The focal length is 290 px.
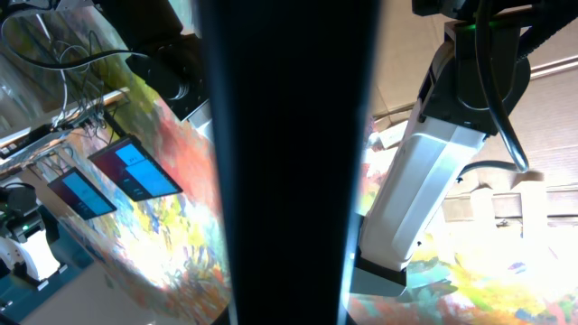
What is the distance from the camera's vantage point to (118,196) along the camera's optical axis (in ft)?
6.92

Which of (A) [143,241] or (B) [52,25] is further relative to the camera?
(A) [143,241]

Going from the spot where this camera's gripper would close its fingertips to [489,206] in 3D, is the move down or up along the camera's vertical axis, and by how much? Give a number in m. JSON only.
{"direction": "down", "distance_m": 0.089}

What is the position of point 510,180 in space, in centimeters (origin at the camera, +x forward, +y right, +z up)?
(76.2, 58.0, -4.4)

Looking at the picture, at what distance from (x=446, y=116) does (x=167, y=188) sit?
149.8 cm

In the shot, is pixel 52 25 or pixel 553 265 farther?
pixel 52 25

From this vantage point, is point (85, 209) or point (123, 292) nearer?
point (85, 209)

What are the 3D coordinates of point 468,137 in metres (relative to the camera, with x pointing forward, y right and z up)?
(0.234, 0.143, 0.021)

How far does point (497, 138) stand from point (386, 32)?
37.7 cm

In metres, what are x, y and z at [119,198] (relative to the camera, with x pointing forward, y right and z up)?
(2.121, -1.236, -0.254)

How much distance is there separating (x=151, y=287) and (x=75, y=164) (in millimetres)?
1486

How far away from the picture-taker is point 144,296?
123.13 inches

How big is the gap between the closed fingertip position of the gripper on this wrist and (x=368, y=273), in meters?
0.26

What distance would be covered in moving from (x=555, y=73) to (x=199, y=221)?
1.71m

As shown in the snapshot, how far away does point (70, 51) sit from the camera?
1260 millimetres

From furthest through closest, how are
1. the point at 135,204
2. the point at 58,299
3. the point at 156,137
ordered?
the point at 58,299, the point at 135,204, the point at 156,137

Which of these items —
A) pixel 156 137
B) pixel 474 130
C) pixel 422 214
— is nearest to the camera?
pixel 474 130

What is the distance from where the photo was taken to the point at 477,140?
232mm

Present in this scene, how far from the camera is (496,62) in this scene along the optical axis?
0.632 feet

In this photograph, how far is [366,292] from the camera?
341 mm

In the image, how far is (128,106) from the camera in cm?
149.0

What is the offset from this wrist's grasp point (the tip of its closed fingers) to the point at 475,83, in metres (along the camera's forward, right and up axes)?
(0.110, 0.132, 0.090)

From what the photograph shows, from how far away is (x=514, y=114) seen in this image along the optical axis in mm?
681

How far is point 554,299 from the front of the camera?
0.89 metres

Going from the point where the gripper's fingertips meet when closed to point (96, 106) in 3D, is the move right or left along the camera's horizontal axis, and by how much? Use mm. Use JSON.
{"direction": "left", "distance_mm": 834}

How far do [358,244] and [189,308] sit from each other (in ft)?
9.28

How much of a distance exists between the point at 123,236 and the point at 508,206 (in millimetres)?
2672
